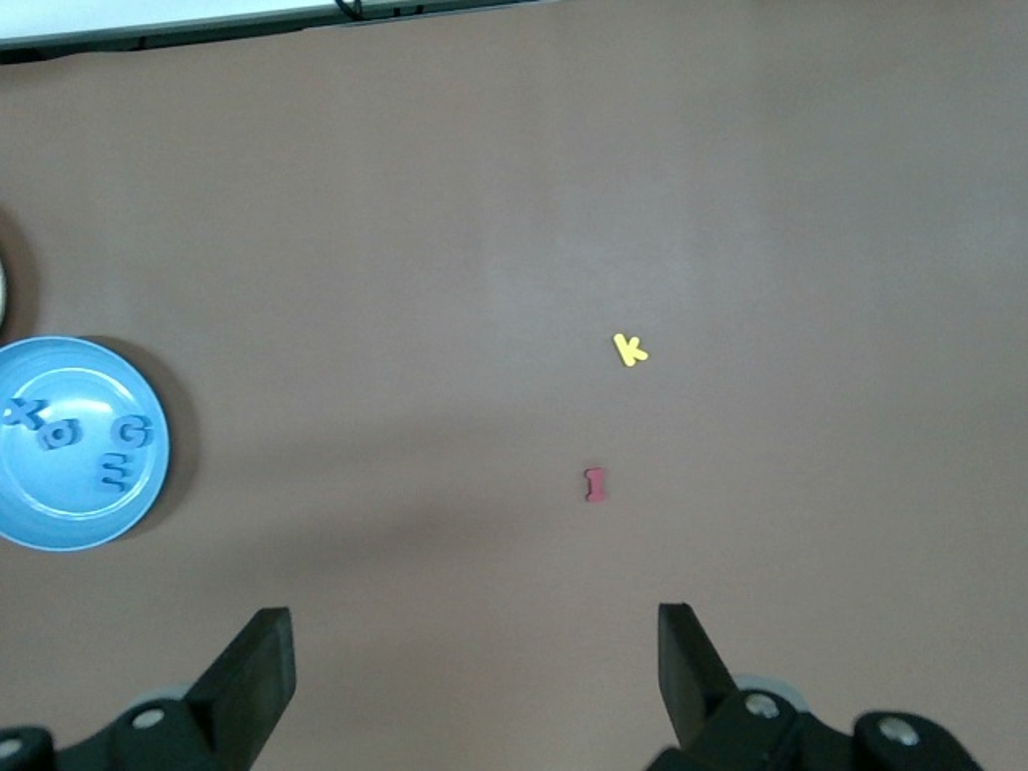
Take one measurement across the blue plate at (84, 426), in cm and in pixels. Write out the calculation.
Actual size ≈ 19.2 cm
Opposite edges: (85, 341), (85, 548)
Size in the image = 548 - 341 = 207 px
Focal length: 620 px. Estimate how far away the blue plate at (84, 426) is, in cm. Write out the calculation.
Distance = focal length · actual size / size in the image = 620 · 19.2 / 207 = 57.5 cm
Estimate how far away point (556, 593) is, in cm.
61.1
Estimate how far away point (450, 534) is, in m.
0.60
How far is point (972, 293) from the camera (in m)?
0.61
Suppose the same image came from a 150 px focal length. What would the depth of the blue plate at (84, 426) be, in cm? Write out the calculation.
Distance = focal length · actual size / size in the image = 150 · 19.2 / 207 = 13.9 cm
